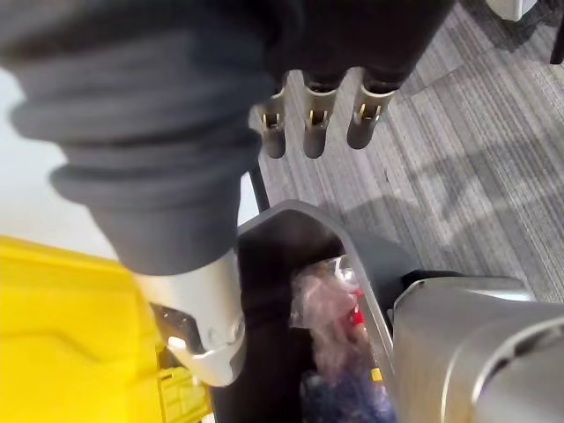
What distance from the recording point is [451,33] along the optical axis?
56.7 cm

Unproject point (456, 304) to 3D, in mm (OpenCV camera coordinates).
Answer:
(115, 52, 166)

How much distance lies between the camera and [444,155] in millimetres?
550

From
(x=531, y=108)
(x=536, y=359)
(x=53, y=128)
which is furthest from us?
(x=531, y=108)

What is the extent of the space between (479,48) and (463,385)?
2.227ft

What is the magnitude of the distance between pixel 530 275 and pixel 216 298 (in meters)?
0.606

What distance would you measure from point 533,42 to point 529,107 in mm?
131

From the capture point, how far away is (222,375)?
0.224ft

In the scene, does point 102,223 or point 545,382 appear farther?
point 545,382

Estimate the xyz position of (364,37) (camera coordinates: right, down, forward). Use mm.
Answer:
(19, -40, 57)

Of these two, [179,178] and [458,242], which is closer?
[179,178]

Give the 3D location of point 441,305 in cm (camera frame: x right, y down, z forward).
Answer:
(10.8, 5.5, 17.1)

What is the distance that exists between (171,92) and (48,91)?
0.017m

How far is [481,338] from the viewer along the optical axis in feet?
0.442

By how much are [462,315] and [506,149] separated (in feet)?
1.665

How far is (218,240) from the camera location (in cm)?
5.3

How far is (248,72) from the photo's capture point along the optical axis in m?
0.042

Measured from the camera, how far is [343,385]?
0.425 m

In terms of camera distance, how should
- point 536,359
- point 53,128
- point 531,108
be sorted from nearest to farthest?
point 53,128 < point 536,359 < point 531,108

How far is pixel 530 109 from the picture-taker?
1.562ft

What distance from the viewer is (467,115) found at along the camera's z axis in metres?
0.534

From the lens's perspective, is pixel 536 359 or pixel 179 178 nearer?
pixel 179 178

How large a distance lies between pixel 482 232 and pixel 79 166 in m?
0.623
